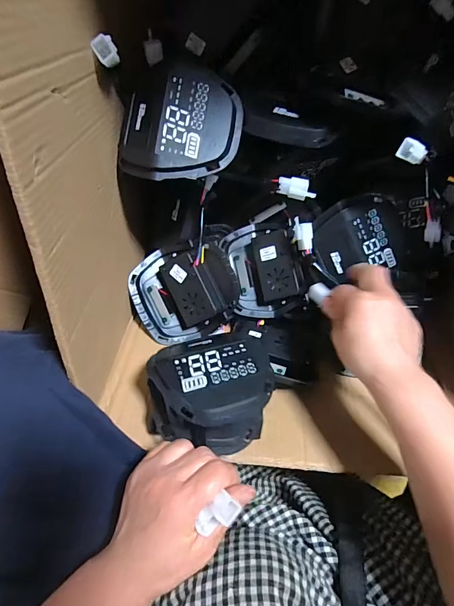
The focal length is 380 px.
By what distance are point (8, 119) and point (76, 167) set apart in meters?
0.102

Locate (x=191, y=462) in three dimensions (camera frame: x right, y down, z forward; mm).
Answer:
(-29, 129, 305)

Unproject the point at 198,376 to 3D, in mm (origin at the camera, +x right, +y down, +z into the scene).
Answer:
(-28, 72, 369)

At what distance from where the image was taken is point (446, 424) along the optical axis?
291mm

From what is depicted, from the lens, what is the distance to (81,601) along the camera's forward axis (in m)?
0.275

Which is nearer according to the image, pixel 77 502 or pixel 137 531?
pixel 137 531

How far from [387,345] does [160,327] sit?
0.920 feet

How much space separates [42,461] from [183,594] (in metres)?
0.153

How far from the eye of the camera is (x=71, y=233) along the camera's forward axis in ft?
1.005

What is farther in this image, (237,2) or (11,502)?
(237,2)

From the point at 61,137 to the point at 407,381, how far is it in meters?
0.335

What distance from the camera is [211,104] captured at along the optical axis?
1.252 feet

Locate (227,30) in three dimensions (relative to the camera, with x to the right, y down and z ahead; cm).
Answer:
(0.0, -30.6, 42.2)

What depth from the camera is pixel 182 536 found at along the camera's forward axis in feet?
0.909

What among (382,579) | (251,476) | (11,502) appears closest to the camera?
(11,502)

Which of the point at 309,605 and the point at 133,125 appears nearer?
the point at 309,605

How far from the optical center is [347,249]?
1.491ft

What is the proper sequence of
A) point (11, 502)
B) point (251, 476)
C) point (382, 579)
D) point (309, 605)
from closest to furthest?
1. point (309, 605)
2. point (11, 502)
3. point (382, 579)
4. point (251, 476)

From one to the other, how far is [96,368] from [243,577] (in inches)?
9.05

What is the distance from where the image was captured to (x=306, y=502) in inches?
15.86

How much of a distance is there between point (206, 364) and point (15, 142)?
247 millimetres

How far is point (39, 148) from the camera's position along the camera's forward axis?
24.4cm

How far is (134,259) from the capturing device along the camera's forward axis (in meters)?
0.498
